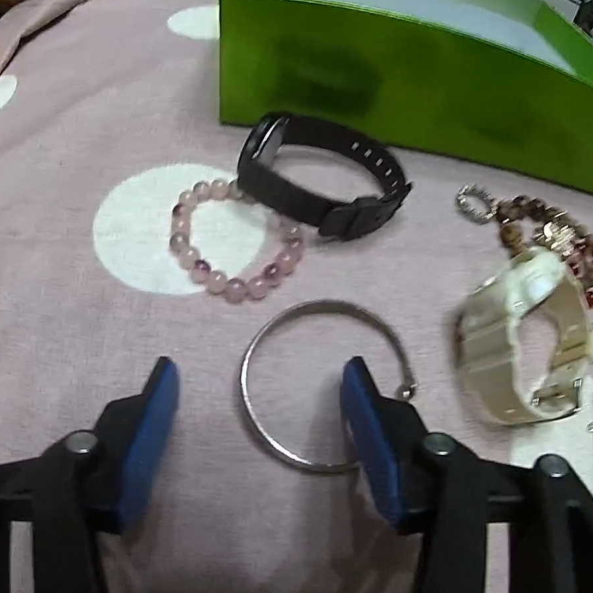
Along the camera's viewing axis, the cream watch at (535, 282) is 0.114 meters out.
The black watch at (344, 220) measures 0.066 meters across.
